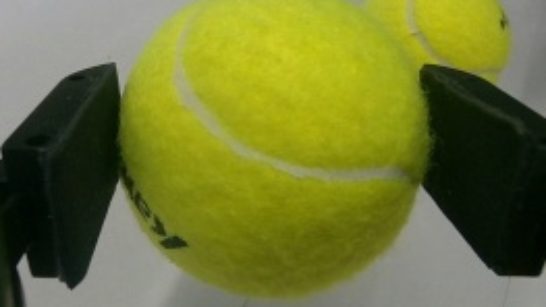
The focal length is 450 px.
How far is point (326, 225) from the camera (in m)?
0.067
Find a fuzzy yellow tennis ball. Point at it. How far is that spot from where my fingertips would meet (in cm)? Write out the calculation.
Where the fingertips would meet: pixel (258, 115), depth ≈ 10.8 cm
Fuzzy yellow tennis ball: pixel (439, 9), depth ≈ 17.4 cm
Ahead = object depth − fingertip depth = 17.4 − 10.8 = 6.6 cm
Right of the fingertips ≈ 7.3 cm
Down from the fingertips ≈ -4.4 cm
Total distance = √(ahead² + right² + down²) = √(6.6² + 7.3² + (-4.4)²) = 10.8 cm
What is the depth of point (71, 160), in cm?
7.4
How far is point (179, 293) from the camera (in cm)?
17.0
